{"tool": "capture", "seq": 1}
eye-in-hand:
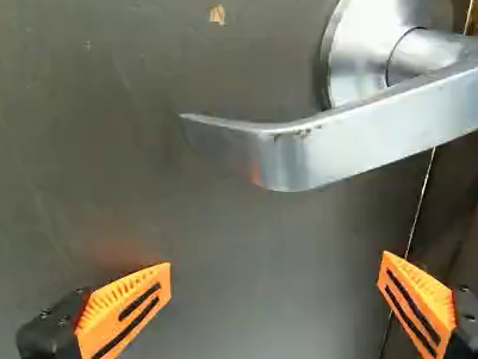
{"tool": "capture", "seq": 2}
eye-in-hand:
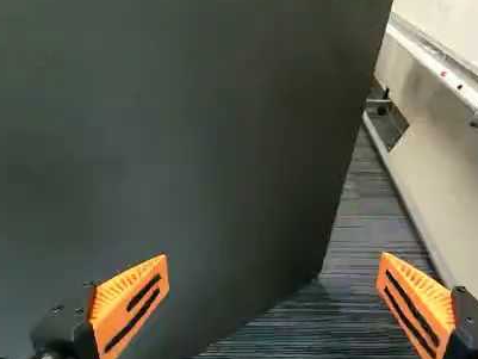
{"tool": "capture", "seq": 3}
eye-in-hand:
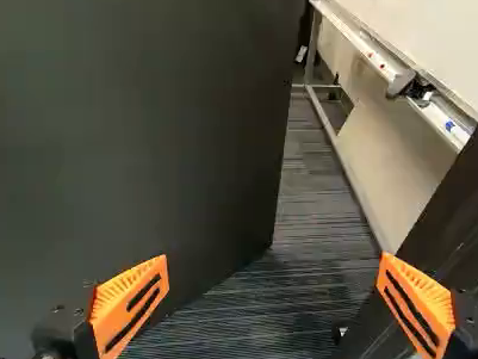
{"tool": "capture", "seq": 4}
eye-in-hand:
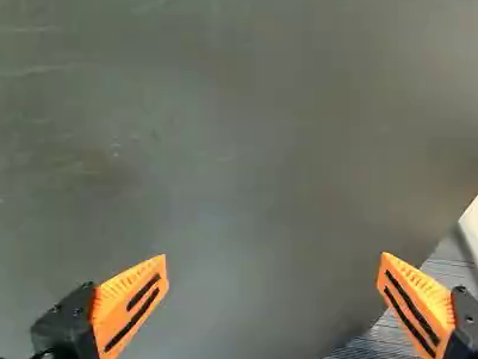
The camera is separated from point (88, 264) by 0.231 m.
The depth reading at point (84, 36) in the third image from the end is 0.328 m.
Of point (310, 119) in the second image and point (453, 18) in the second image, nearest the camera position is point (310, 119) in the second image.
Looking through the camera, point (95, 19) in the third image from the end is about 0.324 m away.
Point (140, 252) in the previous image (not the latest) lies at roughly 0.743 m from the camera.
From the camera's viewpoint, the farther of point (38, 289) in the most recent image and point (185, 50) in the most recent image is point (38, 289) in the most recent image.
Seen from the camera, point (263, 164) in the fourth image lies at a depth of 0.230 m.
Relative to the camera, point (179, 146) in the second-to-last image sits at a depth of 0.635 m.
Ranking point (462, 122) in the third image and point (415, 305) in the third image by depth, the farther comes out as point (462, 122) in the third image.
